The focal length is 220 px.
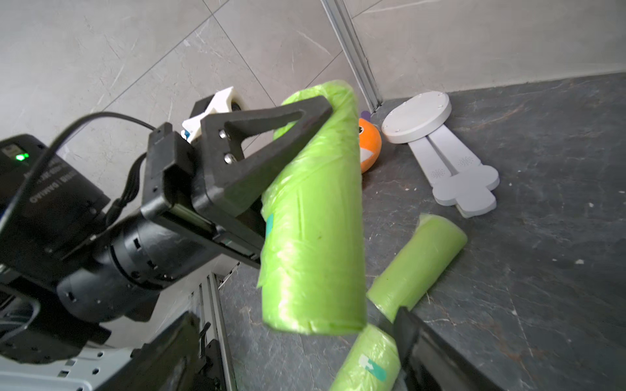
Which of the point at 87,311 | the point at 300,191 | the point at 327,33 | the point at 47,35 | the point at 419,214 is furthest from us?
the point at 327,33

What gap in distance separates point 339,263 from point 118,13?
60.8 cm

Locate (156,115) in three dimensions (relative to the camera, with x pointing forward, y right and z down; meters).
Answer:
(0.497, -0.327, -0.171)

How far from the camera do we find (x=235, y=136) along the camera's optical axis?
13.6cm

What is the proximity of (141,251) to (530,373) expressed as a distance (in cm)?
32.8

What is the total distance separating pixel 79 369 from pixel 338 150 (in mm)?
384

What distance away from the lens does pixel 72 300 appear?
0.14 metres

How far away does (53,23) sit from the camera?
15.16 inches

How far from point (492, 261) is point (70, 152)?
73.5 cm

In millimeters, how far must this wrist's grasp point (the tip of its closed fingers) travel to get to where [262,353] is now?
345

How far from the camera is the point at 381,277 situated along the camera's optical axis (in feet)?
0.96

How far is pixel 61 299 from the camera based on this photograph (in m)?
0.14

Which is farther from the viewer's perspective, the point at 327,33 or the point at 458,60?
the point at 327,33

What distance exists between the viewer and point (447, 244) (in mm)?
264

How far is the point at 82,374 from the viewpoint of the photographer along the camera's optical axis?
0.852 ft

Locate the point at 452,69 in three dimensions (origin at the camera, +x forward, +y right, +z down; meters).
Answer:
(0.499, 0.345, -0.269)

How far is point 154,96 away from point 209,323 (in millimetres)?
479

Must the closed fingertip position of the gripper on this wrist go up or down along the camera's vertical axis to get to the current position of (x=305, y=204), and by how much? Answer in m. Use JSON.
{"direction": "up", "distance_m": 0.047}

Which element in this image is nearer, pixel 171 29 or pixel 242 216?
pixel 242 216

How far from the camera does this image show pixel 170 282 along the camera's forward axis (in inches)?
6.05

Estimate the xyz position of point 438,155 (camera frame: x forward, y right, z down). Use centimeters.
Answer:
(38.7, 24.2, -6.6)

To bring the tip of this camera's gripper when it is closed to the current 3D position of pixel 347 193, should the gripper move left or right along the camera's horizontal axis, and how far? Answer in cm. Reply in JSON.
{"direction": "right", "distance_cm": 2.3}

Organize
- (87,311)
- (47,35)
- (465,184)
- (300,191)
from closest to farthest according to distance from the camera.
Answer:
(300,191) → (87,311) → (465,184) → (47,35)

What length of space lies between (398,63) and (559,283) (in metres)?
0.56

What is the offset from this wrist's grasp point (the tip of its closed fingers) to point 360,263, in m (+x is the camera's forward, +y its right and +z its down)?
(0.007, 0.027, -0.021)

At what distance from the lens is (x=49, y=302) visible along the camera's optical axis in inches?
5.36

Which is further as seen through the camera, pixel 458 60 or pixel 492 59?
pixel 458 60
